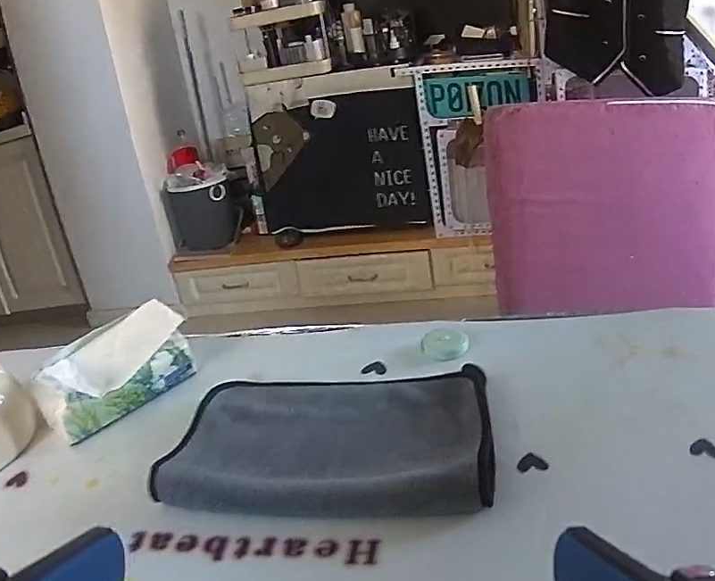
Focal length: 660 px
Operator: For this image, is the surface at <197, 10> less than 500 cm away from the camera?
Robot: Yes.
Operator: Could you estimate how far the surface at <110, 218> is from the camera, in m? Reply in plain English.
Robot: The camera sees the surface at <110, 218> at a depth of 2.428 m.
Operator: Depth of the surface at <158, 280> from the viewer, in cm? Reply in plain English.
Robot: The surface at <158, 280> has a depth from the camera of 252.9 cm.
